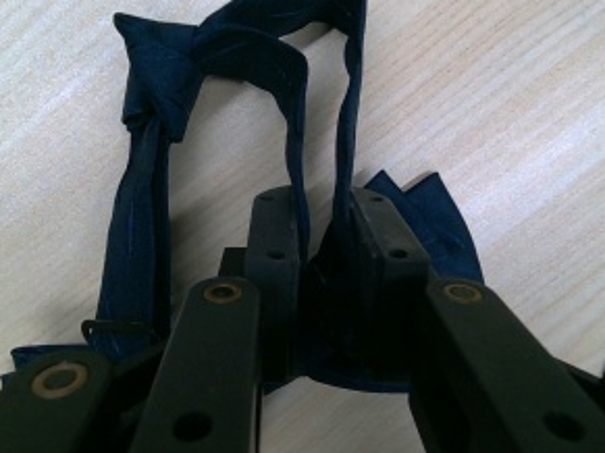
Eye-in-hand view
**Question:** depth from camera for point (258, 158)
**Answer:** 11.1 cm

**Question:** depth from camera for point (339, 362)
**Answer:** 9.5 cm

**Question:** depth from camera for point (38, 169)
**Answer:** 10.6 cm

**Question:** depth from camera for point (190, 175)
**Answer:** 10.9 cm

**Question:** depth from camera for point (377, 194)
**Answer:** 9.6 cm

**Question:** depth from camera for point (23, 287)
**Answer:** 10.8 cm

